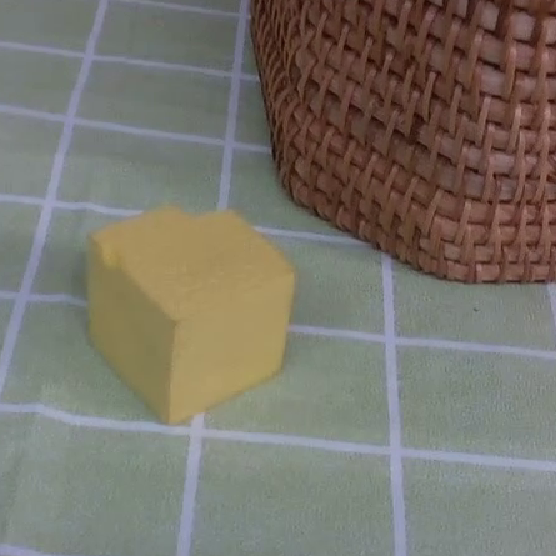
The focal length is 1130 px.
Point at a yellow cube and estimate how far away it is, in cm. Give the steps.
Location: (190, 309)
Opposite edges: (181, 423), (194, 214)
Size in pixels = sqrt((194 - 181)^2 + (423 - 214)^2) = 209 px
Physical size ≈ 5.0 cm
Depth = focal length * physical size / size in pixels = 1130 * 5.0 / 209 = 27.0 cm
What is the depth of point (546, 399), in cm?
30.2
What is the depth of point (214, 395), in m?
0.274
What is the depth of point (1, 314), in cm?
29.2
